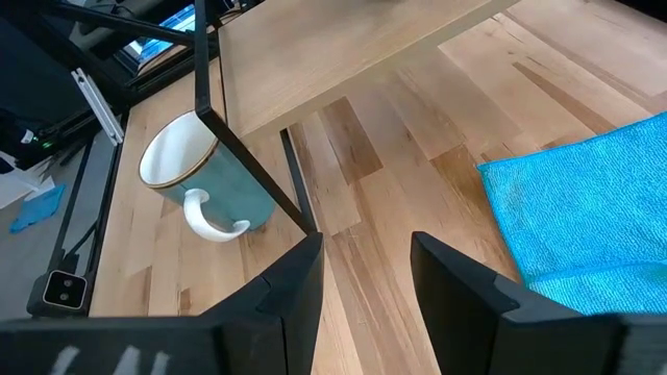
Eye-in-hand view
**Question:** Approach-axis distance from fingertips to the turquoise cloth at pixel (577, 194), please.
**Answer:** About 0.155 m.

**Question:** The teal mug — depth?
**Answer:** About 0.291 m.

**Question:** What left-right shift would put the TCP in line with the turquoise cloth at pixel (577, 194)?
**Answer:** Right 0.180 m.

**Question:** Left/right offset of the teal mug with respect to the end effector?
**Answer:** Left 0.139 m.

